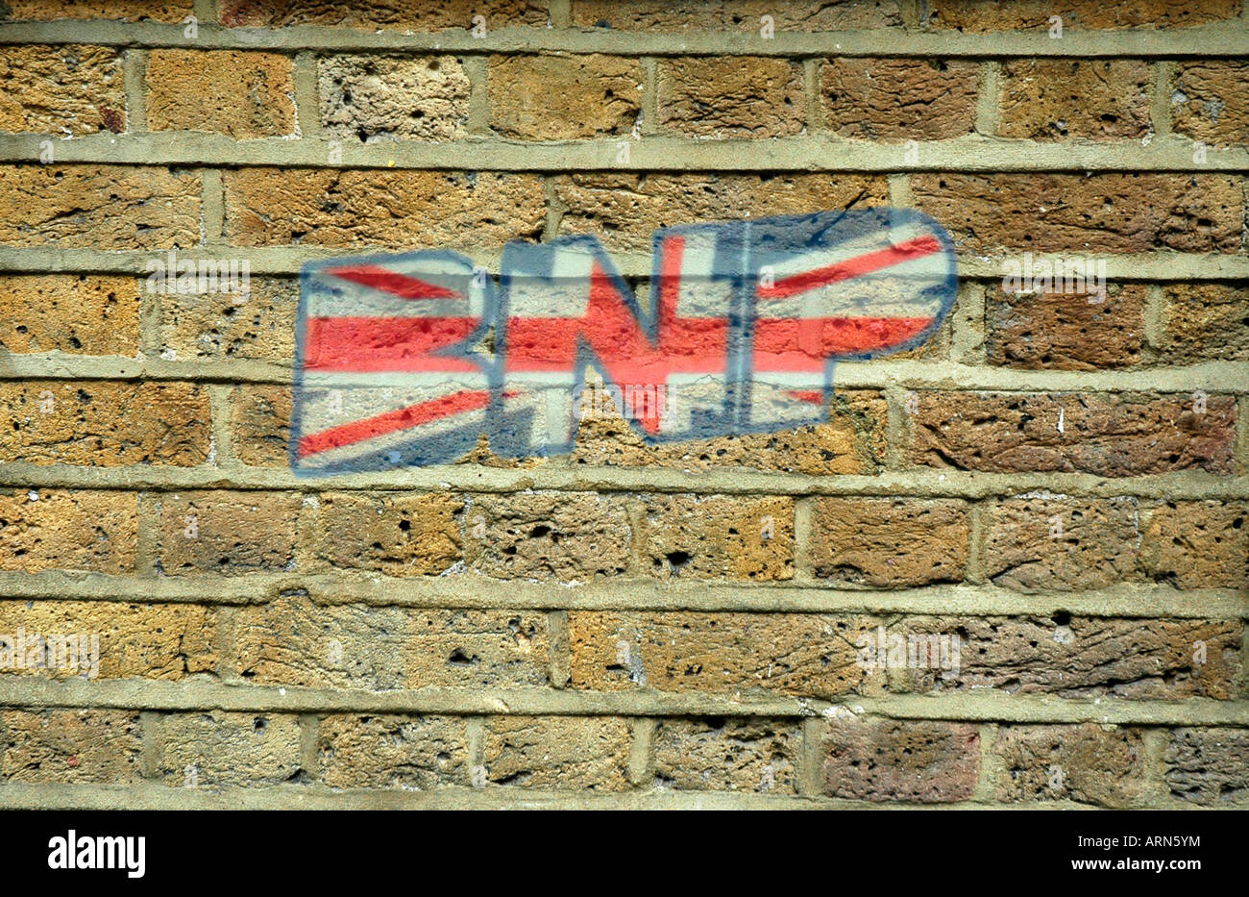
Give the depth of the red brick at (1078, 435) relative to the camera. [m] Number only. 0.805
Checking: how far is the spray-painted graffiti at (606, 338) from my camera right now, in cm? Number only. 80.8
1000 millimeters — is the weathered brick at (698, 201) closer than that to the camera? Yes
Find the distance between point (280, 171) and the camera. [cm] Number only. 80.5
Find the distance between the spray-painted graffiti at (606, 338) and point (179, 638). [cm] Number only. 35.4
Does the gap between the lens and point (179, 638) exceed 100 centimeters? No
